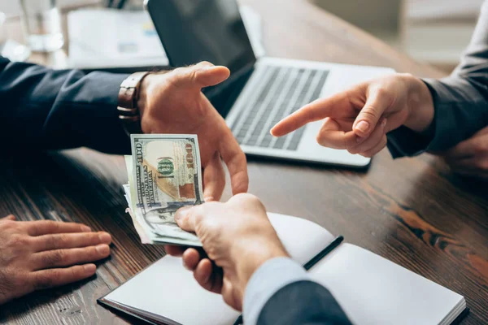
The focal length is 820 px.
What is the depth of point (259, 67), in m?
1.18
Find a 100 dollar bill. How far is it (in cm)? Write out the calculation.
Pixel: (164, 184)
Opposite edges: (164, 134), (164, 243)
Apparent size = 243 - 134 = 109 px
Real size ≈ 11.3 cm
Depth = focal length * real size / apparent size = 820 * 11.3 / 109 = 85.0 cm
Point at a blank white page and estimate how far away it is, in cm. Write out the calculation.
Pixel: (300, 236)
Opposite edges: (267, 215), (323, 249)
Apparent size = sqrt((323 - 267)^2 + (249 - 215)^2) = 66 px
Real size ≈ 6.6 cm
Depth = focal length * real size / apparent size = 820 * 6.6 / 66 = 82.0 cm
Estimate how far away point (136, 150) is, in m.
0.84
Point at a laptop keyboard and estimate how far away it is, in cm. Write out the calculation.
Pixel: (276, 105)
Opposite edges: (242, 144), (307, 69)
Apparent size = sqrt((307 - 242)^2 + (144 - 69)^2) = 99 px
Real size ≈ 13.2 cm
Depth = focal length * real size / apparent size = 820 * 13.2 / 99 = 109.3 cm
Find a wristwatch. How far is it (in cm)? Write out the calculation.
Pixel: (130, 103)
Opposite edges: (128, 134), (132, 73)
Apparent size = sqrt((132 - 128)^2 + (134 - 73)^2) = 61 px
Real size ≈ 7.2 cm
Depth = focal length * real size / apparent size = 820 * 7.2 / 61 = 96.8 cm
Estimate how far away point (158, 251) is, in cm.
85.3
